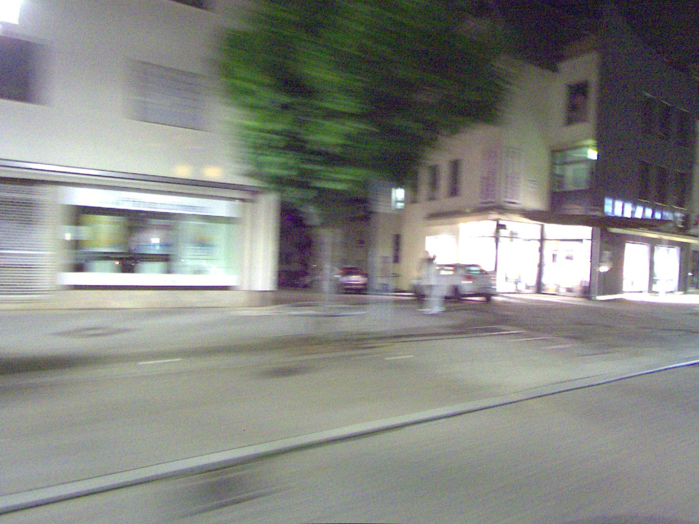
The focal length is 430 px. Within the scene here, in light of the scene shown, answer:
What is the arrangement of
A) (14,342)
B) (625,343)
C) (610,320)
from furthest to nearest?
(610,320), (625,343), (14,342)

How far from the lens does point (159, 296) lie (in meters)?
10.7

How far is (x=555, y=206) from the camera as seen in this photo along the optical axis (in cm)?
1997

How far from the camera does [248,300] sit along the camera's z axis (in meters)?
11.7

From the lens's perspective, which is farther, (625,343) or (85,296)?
(85,296)

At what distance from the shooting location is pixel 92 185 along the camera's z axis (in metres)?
10.0

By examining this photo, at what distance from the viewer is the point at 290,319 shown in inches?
364

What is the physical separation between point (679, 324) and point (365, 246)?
1138 inches

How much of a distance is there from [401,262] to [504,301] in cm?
1158

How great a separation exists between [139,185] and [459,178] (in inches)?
601

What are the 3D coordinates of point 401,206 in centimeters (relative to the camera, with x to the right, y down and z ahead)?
(339, -352, 2818)

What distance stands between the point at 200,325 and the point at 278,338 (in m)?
1.86

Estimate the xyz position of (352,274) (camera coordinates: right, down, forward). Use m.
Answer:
(0.17, 0.69, 24.79)

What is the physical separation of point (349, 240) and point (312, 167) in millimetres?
35098

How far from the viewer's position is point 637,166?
2260 centimetres

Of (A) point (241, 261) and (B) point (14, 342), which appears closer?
(B) point (14, 342)

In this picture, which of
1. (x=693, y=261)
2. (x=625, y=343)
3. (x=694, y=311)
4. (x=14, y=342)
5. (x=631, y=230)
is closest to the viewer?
(x=14, y=342)

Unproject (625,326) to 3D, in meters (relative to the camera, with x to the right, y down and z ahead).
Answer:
(6.57, 1.47, 10.14)

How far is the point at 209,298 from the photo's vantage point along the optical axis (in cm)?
1121

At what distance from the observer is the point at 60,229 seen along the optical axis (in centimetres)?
979

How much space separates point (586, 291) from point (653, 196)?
848 cm

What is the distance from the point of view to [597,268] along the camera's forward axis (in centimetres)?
1813

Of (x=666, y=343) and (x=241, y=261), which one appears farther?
(x=241, y=261)
